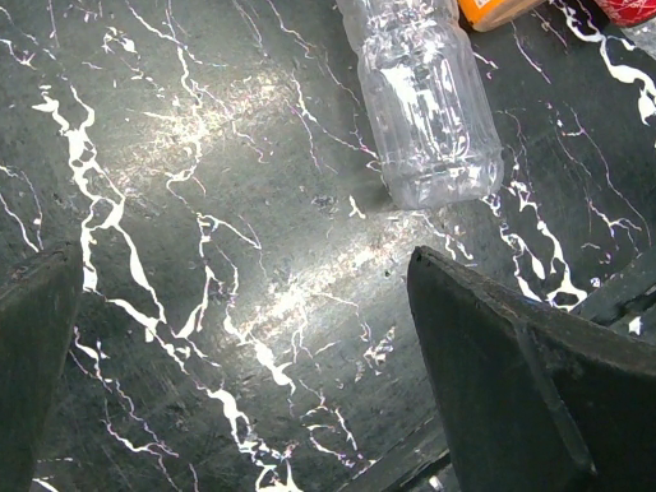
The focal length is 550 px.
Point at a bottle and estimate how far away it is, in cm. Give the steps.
Location: (435, 138)
Edge pixels: (358, 53), (458, 27)
Apparent size = sqrt((458 - 358)^2 + (53 - 27)^2) = 103 px
Physical size ≈ 5.3 cm
Distance from the camera = focal length * physical size / apparent size = 550 * 5.3 / 103 = 28.3 cm
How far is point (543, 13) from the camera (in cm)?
36.7
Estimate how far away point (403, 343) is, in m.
0.331
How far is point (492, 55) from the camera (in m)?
0.357
